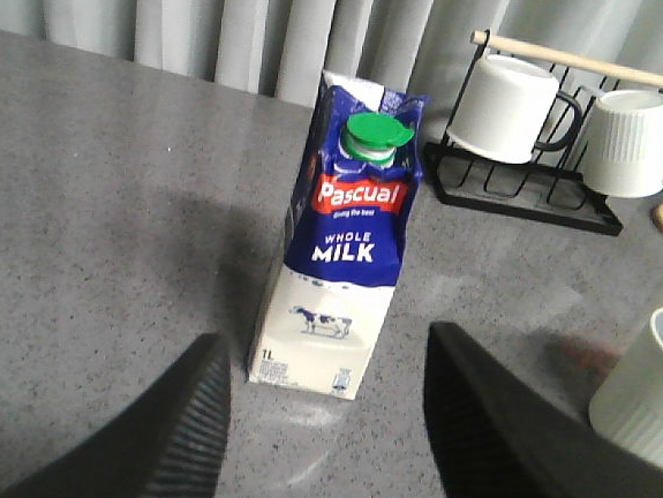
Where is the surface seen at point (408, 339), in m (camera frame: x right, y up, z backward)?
(0.062, -0.072, -0.456)

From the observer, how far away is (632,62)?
2.365ft

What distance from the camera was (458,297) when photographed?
0.514 m

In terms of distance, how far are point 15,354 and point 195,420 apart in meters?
0.325

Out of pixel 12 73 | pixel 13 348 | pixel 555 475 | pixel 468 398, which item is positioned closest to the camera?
pixel 555 475

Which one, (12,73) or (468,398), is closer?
(468,398)

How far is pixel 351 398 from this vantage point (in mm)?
393

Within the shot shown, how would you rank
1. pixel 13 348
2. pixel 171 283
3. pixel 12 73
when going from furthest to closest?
pixel 12 73 > pixel 171 283 > pixel 13 348

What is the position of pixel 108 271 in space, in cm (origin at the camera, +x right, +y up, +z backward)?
(-16.8, -1.7, -43.5)

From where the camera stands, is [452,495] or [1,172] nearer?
[452,495]

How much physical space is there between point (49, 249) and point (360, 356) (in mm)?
254

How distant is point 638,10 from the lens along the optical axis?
690 millimetres

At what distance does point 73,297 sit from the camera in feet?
1.338

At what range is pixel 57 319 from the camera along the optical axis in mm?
391

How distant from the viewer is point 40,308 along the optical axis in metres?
0.394

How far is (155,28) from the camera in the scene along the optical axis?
70.9 cm

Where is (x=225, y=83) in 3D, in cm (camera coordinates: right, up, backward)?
(-14.2, 22.2, -75.3)

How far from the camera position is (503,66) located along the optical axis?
560mm

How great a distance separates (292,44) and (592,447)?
72.0cm

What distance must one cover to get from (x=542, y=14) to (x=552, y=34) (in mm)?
28

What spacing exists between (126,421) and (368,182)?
22.4 centimetres

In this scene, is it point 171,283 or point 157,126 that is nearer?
point 171,283

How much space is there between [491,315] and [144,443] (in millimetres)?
460
